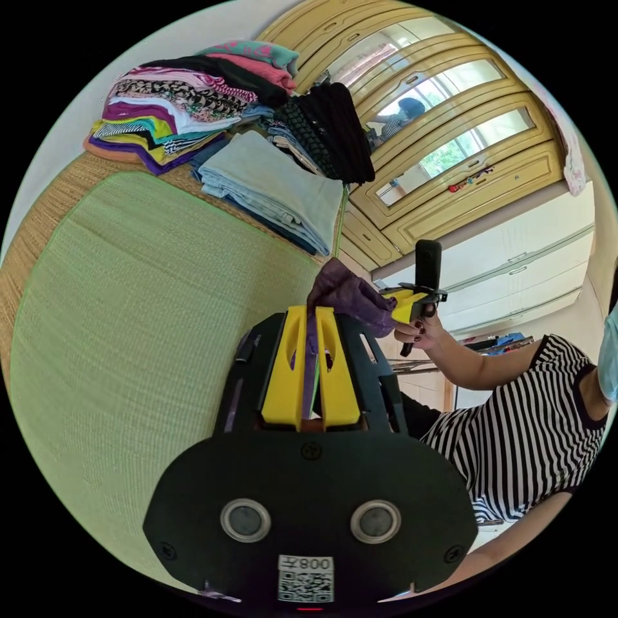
From the lens, point <463, 337> is about three thousand one hundred fourteen millimetres away.
In camera coordinates, point <335, 161> has a depth of seven hundred nine millimetres.
Point <265, 173> is at a depth of four hundred eighty-three millimetres.
Of the two, point <306, 277> and point <412, 261>, the farther is point <412, 261>.
Relative to point <243, 261>, point <302, 268> is further back by one hundred twenty-two millimetres.
The direct distance between point <265, 173> and point <412, 261> works out to one thousand eight hundred ninety millimetres.
Measured in 3D, the distance from point <335, 161> to point <463, 337> is four thousand one hundred seventy-seven millimetres.
A straight line from point <302, 268> to point <243, 261> would be two hundred five millimetres long.
